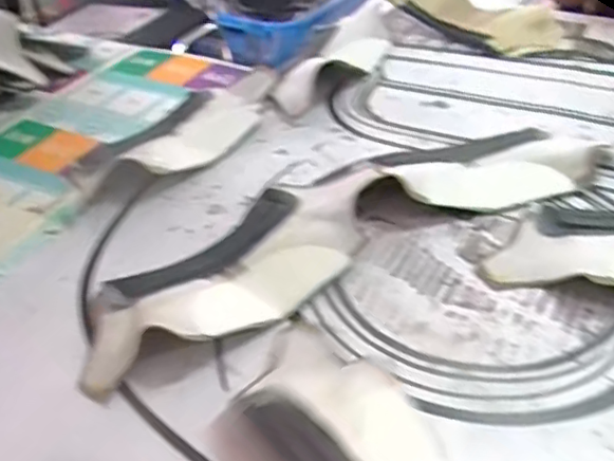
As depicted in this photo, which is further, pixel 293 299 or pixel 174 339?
pixel 293 299

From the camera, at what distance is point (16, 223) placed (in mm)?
684

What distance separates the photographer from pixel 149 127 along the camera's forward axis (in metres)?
0.84

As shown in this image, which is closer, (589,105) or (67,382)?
(67,382)

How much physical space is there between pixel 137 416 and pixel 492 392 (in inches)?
11.31

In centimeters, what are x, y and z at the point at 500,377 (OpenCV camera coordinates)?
(15.8, 12.2, 51.5)

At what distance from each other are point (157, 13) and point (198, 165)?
1.39m

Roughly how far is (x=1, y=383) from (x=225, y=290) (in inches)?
8.22

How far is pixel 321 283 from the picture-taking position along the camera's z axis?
590 millimetres

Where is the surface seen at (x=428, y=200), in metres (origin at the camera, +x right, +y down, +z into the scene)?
(0.122, -0.028, 0.655)

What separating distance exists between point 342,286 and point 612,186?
0.34 metres

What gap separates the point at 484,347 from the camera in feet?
1.77

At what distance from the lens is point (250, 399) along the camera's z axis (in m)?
0.47

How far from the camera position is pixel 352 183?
2.153 feet

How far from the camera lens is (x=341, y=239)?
618 mm

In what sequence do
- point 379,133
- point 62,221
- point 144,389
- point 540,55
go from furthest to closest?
1. point 540,55
2. point 379,133
3. point 62,221
4. point 144,389

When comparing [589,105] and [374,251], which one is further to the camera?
[589,105]

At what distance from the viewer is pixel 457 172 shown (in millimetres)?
708

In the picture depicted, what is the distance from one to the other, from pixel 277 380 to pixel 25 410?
206mm

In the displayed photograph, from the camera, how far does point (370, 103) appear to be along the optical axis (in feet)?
2.92

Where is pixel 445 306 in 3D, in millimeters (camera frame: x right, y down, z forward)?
(126, 71, 578)

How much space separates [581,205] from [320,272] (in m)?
0.30

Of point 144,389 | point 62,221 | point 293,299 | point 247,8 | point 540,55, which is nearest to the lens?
point 144,389
